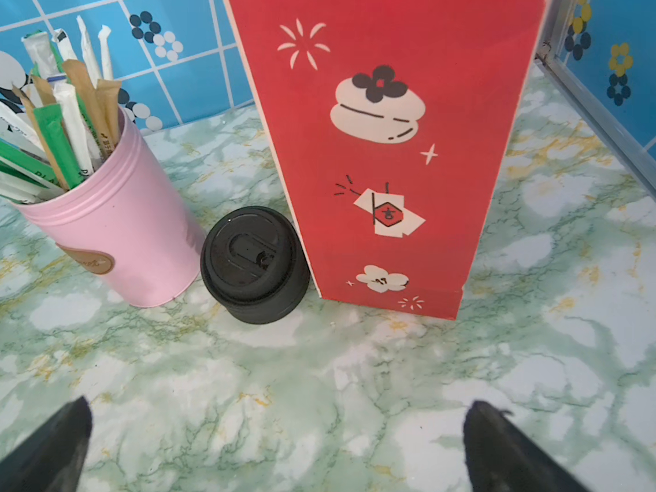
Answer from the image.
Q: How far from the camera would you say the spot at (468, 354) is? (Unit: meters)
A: 0.312 m
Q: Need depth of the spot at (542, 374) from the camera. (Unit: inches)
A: 11.9 in
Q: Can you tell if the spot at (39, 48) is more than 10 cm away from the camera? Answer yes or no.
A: yes
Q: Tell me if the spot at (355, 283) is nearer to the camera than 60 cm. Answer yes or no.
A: yes
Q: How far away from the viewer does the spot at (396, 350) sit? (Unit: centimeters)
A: 31.9 cm
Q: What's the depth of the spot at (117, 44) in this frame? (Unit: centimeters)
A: 45.1 cm
